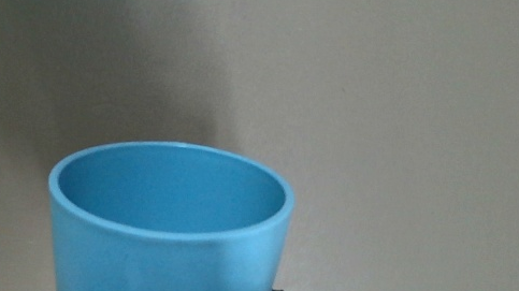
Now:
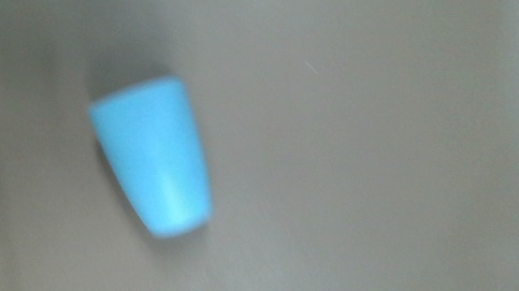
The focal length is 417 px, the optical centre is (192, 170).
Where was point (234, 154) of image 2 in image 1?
[303, 127]
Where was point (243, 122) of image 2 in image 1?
[316, 76]
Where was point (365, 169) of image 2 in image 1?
[507, 144]
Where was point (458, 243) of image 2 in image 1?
out of view
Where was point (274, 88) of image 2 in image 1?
[367, 18]
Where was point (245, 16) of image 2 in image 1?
out of view
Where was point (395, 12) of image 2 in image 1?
out of view
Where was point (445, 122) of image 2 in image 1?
out of view
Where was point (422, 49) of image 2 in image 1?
out of view
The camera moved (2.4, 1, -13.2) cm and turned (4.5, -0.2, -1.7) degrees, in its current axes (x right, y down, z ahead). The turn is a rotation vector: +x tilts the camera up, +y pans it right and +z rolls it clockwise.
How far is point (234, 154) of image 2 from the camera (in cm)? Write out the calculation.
Match in image 1: (303, 127)
Lens distortion: small
Corrected for the turn = (303, 127) rotated by (-4.5, 0.2, 1.7) degrees = (305, 163)
Disparity in x = 305 − 234 = 71 px
Pixels from centre = 305 − 192 = 113 px
Depth = (focal length × move right − pixels from centre × move ahead) / disparity = (417 × 2.4 − 113 × (-13.2)) / 71 = (1000.8 − (-1491.6)) / 71 = 2492.4 / 71 = 35.1 cm
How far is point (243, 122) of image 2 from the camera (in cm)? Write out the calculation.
Match in image 1: (316, 76)
Lens distortion: small
Corrected for the turn = (316, 76) rotated by (-4.5, 0.2, 1.7) degrees = (318, 113)
Disparity in x = 318 − 243 = 75 px
Pixels from centre = 318 − 192 = 126 px
Depth = (focal length × move right − pixels from centre × move ahead) / disparity = (417 × 2.4 − 126 × (-13.2)) / 75 = (1000.8 − (-1663.2)) / 75 = 2664 / 75 = 35.5 cm
